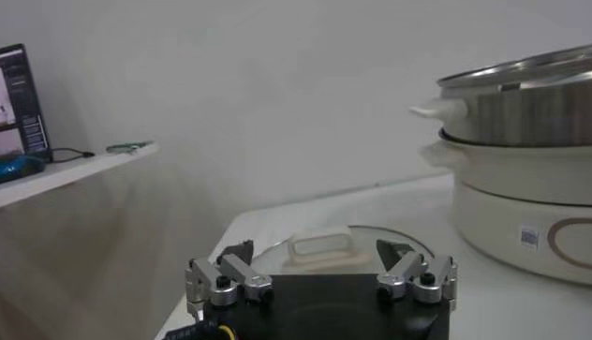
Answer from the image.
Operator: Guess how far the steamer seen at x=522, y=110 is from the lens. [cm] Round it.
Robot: Around 29 centimeters.
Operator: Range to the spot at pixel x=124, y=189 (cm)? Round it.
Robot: Around 80 centimeters.
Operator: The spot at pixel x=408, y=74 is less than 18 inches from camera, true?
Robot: No.
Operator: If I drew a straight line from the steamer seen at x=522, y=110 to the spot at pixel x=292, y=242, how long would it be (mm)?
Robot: Around 295 millimeters.
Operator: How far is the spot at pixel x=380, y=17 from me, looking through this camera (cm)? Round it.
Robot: Around 63 centimeters.
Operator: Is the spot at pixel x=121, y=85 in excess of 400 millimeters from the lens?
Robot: Yes.
